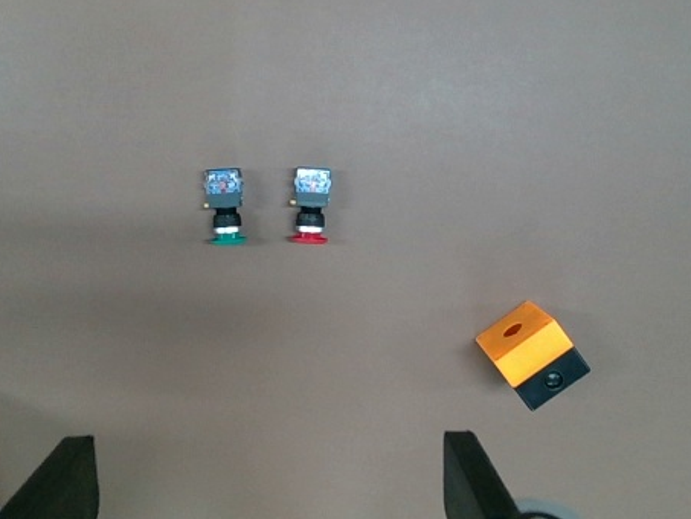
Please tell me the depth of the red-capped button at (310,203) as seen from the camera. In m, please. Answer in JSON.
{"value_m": 0.597}
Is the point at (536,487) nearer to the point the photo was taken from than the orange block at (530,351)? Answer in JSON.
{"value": false}
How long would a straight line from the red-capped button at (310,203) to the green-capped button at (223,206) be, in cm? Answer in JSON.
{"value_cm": 8.8}
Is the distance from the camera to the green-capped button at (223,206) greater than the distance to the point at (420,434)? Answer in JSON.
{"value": false}
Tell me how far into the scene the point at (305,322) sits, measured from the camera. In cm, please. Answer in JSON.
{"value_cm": 65.0}
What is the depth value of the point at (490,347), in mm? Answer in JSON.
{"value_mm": 624}
